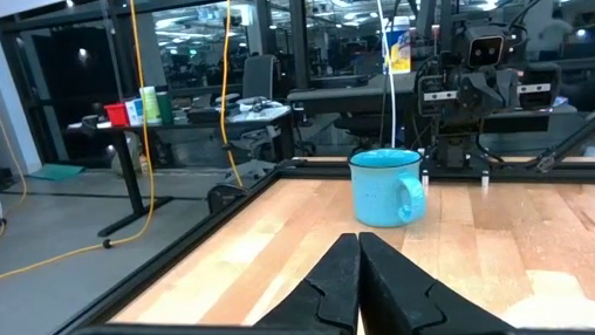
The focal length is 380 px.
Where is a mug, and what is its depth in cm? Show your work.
Position in the image: (387, 185)
Opposite edges: (353, 191), (420, 184)
Apparent span = sqrt((420 - 353)^2 + (191 - 184)^2) = 67 px
Actual span ≈ 9.8 cm
Distance = focal length * actual span / apparent span = 380 * 9.8 / 67 = 55.6 cm
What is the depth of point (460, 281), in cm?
41.8
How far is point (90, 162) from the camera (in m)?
4.140
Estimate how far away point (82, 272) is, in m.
2.139
